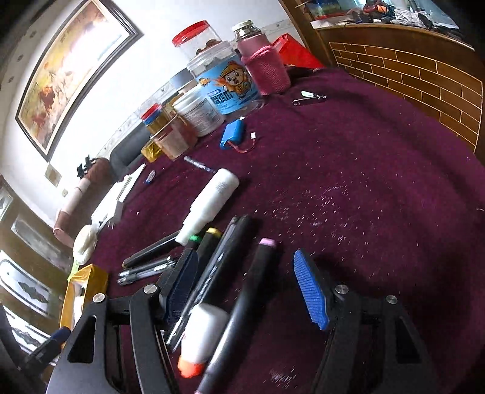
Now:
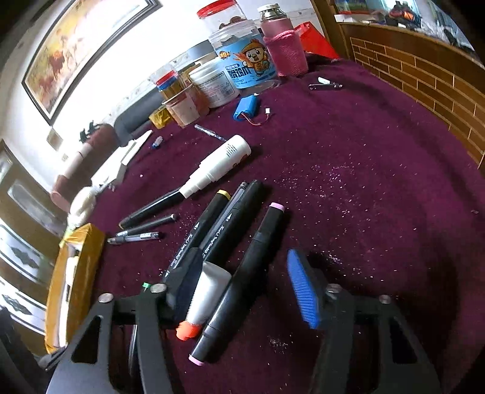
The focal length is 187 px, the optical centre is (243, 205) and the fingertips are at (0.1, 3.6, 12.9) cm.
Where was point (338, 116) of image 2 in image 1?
[325, 131]
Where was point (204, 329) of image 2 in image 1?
[207, 368]
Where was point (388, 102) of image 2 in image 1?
[375, 107]
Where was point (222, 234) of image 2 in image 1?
[216, 274]
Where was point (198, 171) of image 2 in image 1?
[191, 213]
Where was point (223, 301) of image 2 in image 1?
[223, 338]
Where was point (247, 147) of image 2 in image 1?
[235, 180]
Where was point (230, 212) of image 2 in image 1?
[222, 251]
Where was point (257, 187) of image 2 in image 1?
[247, 222]
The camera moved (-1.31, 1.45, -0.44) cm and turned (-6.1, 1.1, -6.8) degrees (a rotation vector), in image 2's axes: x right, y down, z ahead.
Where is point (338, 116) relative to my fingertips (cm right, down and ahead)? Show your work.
Match in image 1: (325, 131)
Lens distortion: too large to triangulate
Depth by eye ≈ 20.0 cm
Right of the camera ≈ 12.3 cm
Down from the camera ≈ -11.5 cm
From the fingertips = (right, down, depth) - fingertips = (12.3, -11.5, 20.0) - (0.1, 3.6, 12.9) = (12.2, -15.1, 7.1) cm
Would the fingertips close on that exact spot? no
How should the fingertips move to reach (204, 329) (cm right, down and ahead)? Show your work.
Match in image 1: (207, 368)
Lens distortion: too large to triangulate
Depth by eye ≈ 11.0 cm
Right of the camera ≈ -2.8 cm
Down from the camera ≈ 8.9 cm
From the fingertips = (right, down, depth) - fingertips = (-2.8, 8.9, 11.0) - (0.1, 3.6, 12.9) = (-2.9, 5.3, -1.9) cm
Would the fingertips close on that exact spot? no
